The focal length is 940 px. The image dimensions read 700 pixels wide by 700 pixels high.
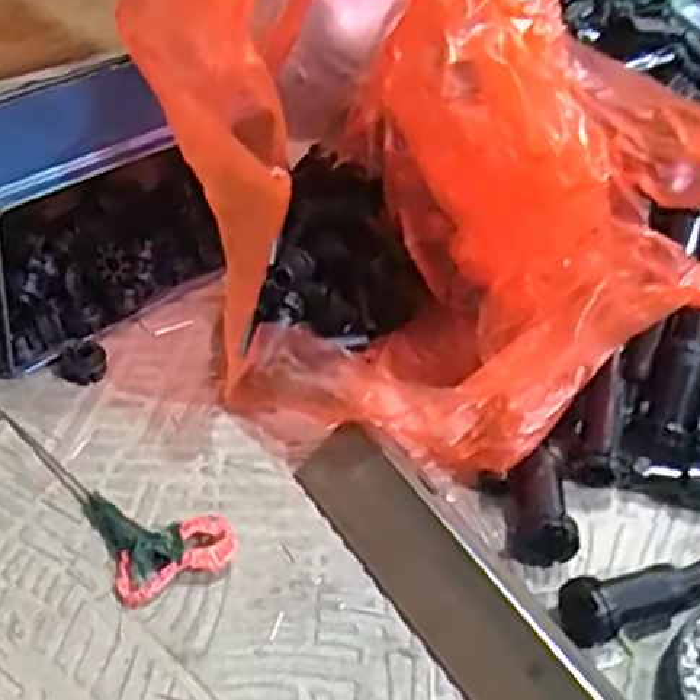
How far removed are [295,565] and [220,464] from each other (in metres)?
0.06

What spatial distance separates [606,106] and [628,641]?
0.23 m

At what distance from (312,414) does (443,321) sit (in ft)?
0.30

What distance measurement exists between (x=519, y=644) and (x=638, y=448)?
4.89 inches

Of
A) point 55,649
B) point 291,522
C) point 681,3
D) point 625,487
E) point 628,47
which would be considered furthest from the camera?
point 681,3

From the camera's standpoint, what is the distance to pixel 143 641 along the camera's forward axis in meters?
0.33

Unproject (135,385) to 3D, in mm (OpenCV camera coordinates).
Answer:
(-94, 16, 406)

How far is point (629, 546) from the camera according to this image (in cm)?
39.2

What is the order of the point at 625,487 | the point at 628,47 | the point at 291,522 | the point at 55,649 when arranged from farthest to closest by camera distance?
the point at 628,47, the point at 625,487, the point at 291,522, the point at 55,649

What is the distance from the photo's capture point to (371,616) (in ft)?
1.14

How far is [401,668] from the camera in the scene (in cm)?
33.6

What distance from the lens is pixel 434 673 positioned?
0.34 metres

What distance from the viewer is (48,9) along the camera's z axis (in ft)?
1.82

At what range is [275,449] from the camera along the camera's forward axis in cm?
39.5

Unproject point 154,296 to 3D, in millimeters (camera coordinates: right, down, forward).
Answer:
(-94, -25, 444)

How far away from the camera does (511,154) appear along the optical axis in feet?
1.26

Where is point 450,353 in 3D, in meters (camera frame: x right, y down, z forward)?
(0.047, 0.001, 0.445)

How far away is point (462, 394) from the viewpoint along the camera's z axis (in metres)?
0.39

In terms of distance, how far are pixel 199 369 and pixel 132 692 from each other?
15.2 centimetres

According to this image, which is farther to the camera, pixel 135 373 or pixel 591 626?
pixel 135 373

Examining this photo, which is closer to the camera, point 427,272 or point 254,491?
point 254,491

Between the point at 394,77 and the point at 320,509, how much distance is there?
194 millimetres

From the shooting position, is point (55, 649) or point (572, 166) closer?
point (55, 649)
